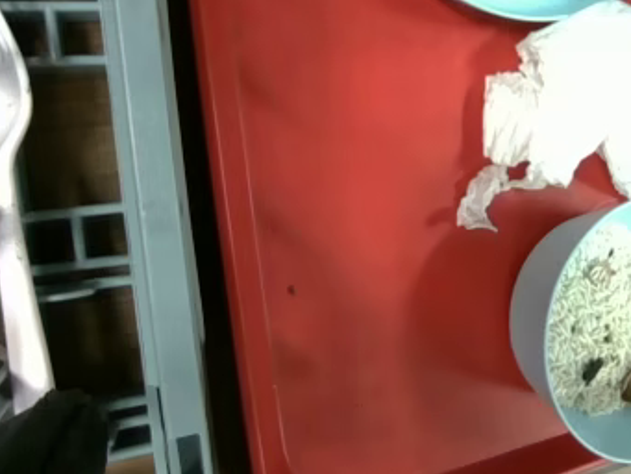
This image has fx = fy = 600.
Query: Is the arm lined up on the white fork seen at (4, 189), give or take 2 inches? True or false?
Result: false
